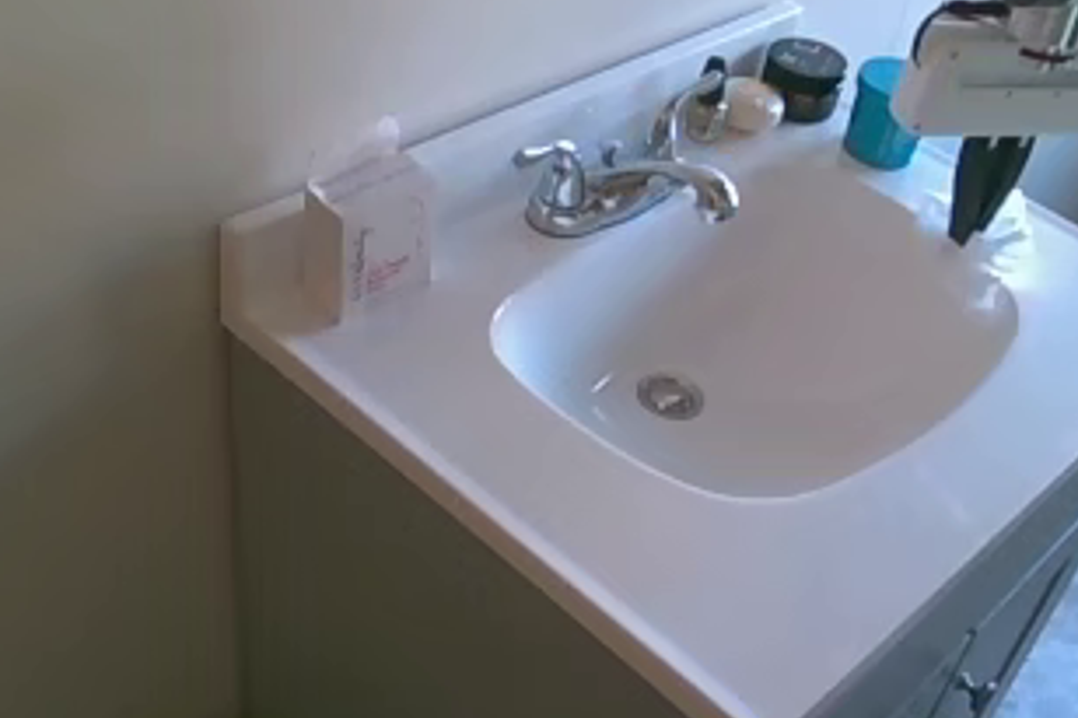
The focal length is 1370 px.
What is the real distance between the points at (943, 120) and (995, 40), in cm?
6.4
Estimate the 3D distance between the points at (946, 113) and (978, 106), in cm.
2.6
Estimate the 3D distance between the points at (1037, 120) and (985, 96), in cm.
5.8
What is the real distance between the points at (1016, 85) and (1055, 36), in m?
0.053
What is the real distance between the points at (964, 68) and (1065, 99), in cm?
10.0
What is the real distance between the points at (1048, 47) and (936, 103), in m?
0.083
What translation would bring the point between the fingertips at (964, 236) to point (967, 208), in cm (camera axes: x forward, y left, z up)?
-3.2, 0.7, 1.7
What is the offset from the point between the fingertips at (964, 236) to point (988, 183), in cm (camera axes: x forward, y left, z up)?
-4.1, -0.7, 3.5
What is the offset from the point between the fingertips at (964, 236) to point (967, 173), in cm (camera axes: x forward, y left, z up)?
-4.4, 1.0, 4.2
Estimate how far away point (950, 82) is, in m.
0.967
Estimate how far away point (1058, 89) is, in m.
1.005
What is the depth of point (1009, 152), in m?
1.035
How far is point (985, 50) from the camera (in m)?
0.961
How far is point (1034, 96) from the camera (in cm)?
100.1
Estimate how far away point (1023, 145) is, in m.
1.035
